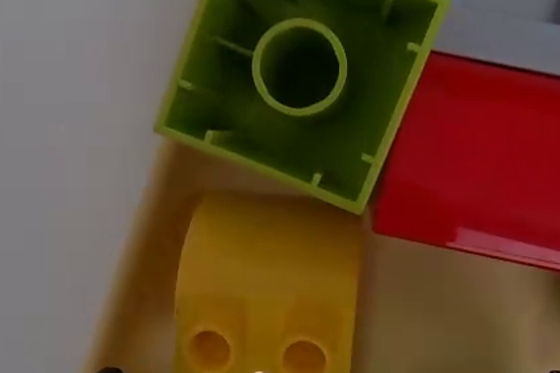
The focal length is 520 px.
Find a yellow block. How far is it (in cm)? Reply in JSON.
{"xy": [266, 347], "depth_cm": 9.1}
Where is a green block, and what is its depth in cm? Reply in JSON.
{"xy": [402, 65], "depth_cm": 7.1}
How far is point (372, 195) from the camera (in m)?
0.079
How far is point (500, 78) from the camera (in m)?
0.082
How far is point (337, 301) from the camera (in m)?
0.090
